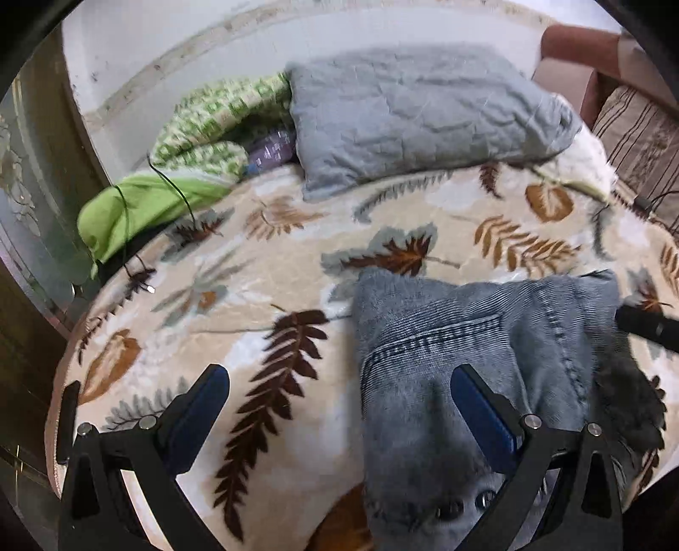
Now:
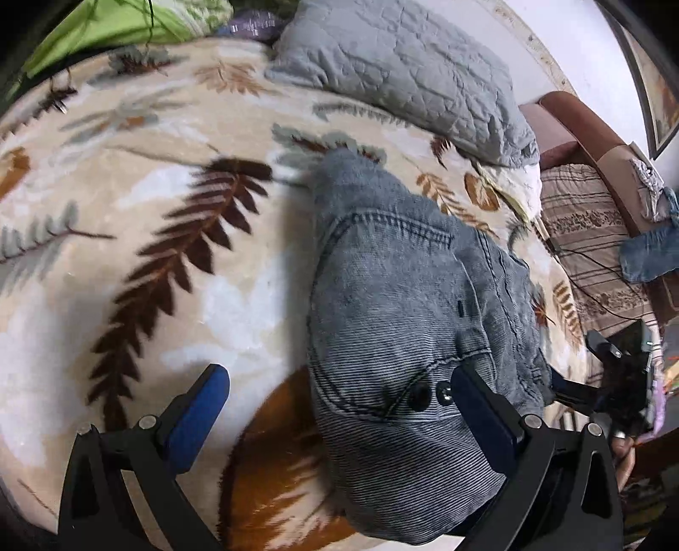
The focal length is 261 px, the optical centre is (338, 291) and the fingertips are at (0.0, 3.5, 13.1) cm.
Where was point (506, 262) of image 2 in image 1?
[584, 292]
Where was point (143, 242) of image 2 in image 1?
[239, 403]
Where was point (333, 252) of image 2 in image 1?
[365, 394]
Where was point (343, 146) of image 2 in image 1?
[390, 246]
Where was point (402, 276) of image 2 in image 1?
[432, 396]
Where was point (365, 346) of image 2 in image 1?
[393, 472]
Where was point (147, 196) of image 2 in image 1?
[234, 365]
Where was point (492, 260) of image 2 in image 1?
[561, 305]
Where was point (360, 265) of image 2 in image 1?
[381, 403]
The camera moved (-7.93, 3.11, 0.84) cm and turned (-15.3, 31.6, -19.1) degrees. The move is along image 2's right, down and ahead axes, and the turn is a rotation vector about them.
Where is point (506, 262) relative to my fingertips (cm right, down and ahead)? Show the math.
In image 1: (584, 292)
Lens distortion: too large to triangulate
Depth by eye ≈ 20.8 cm
Right of the camera ≈ 15.9 cm
Down from the camera ≈ -2.7 cm
From the fingertips = (right, down, depth) − fingertips = (15.9, -2.7, 20.8) − (0.0, 3.5, 13.1) = (15.9, -6.2, 7.7) cm
Is that point where the fingertips would close? no
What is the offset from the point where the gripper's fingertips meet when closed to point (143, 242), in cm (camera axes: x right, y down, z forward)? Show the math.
In image 1: (239, 403)
Lens distortion: too large to triangulate
Depth by eye ≈ 12.2 cm
Right of the camera ≈ -11.7 cm
Down from the camera ≈ -2.9 cm
From the fingertips = (right, down, depth) − fingertips = (-11.7, -2.9, 12.2) − (0.0, 3.5, 13.1) = (-11.7, -6.4, -0.9) cm
Is that point where the fingertips would close? no
